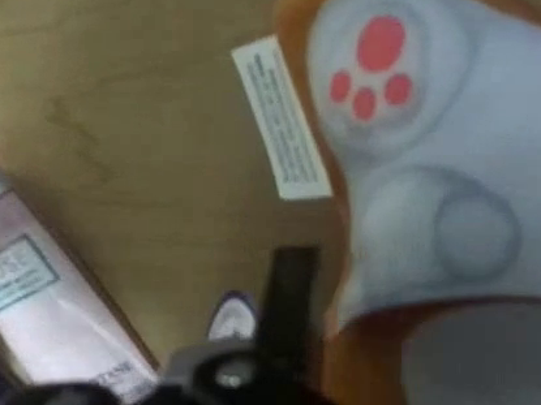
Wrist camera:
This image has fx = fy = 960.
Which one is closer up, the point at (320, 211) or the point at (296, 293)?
I'd say the point at (296, 293).
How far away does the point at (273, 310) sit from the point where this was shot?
13.5 centimeters, roughly.
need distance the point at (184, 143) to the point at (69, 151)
Somewhere around 2.8 centimeters.
